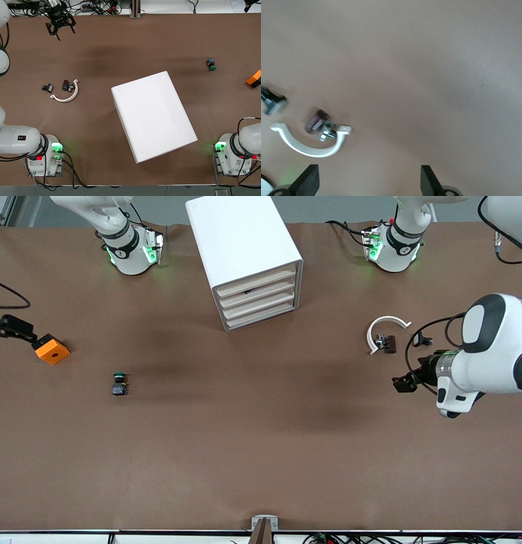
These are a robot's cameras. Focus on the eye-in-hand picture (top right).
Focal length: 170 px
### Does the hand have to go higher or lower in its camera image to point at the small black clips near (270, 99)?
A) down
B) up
B)

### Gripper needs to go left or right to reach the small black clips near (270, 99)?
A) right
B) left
B)

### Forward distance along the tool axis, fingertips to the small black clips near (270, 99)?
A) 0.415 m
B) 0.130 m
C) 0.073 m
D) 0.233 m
D)

